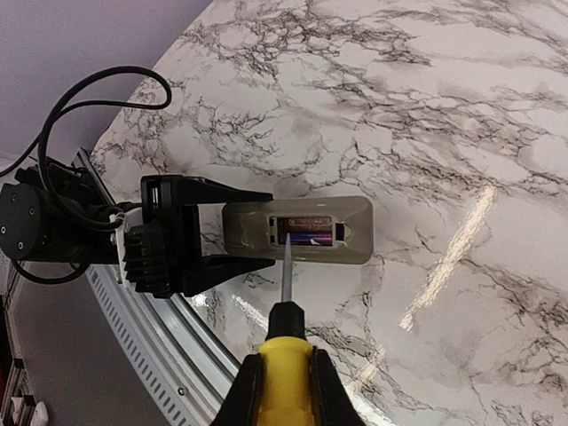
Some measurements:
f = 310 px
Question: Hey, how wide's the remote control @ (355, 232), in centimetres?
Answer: 4.7 cm

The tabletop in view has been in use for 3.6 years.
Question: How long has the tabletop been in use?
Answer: 3.6 years

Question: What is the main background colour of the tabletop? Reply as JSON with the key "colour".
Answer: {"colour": "white"}

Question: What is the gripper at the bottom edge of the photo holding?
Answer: A screwdriver

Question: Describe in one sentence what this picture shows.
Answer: A yellow-handled screwdriver points into the open battery compartment of a remote control, which a black robot gripper holds over a marble-patterned table.

